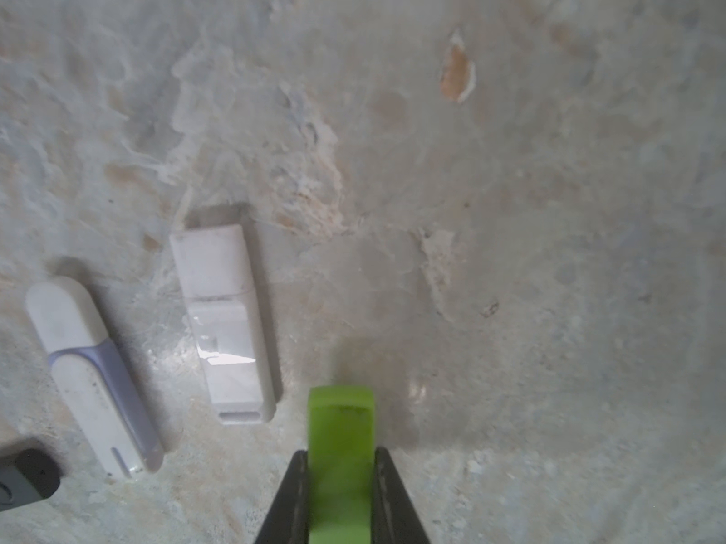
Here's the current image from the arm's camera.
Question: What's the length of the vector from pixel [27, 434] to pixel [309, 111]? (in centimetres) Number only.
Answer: 15.2

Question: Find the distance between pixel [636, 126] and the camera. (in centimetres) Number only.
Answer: 8.0

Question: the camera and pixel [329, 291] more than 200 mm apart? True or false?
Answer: False.

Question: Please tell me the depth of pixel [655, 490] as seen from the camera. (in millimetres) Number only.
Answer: 108

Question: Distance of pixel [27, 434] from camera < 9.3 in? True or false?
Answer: True.

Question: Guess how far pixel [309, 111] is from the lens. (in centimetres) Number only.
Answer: 7.8

